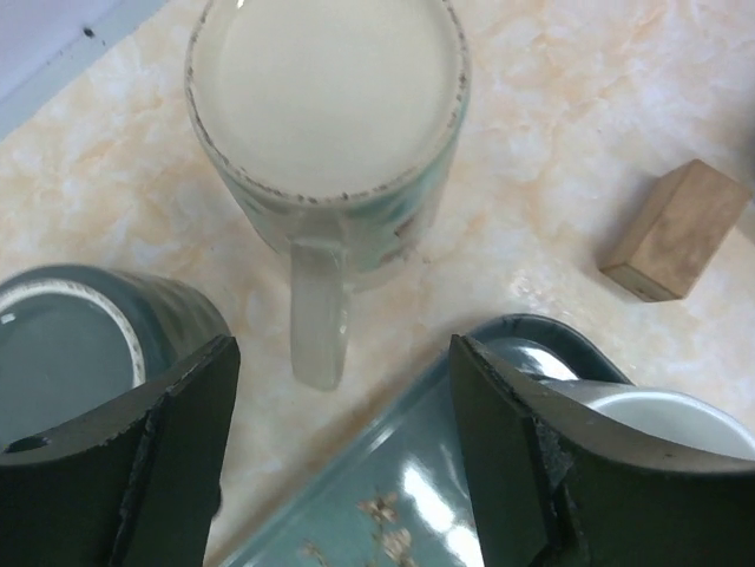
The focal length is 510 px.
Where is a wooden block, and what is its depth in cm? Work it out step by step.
Position in the image: (693, 207)
Edge pixels: (636, 293), (717, 171)
Apparent size = sqrt((717 - 636)^2 + (293 - 171)^2) = 146 px
Real size ≈ 6.5 cm
Depth = focal length * real size / apparent size = 510 * 6.5 / 146 = 22.7 cm
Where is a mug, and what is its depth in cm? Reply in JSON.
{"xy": [346, 236], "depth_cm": 15.1}
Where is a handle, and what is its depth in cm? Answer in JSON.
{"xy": [317, 254], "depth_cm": 16.1}
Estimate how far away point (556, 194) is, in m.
0.26
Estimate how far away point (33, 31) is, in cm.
28.2
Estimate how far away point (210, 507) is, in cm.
11.7
